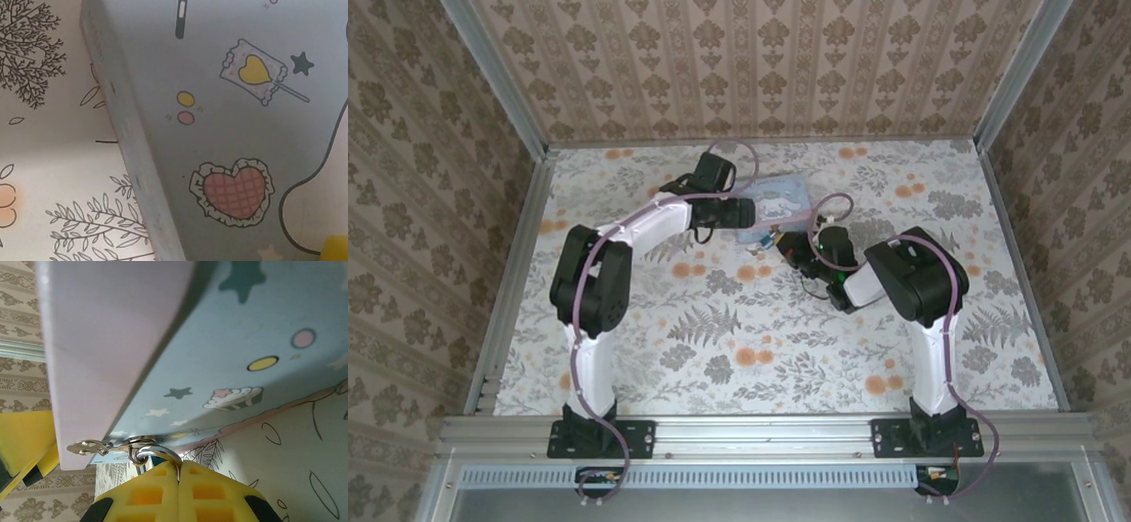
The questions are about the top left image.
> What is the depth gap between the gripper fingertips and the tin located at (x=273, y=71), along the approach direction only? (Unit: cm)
2.0 centimeters
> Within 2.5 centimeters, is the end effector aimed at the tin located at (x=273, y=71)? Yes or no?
no
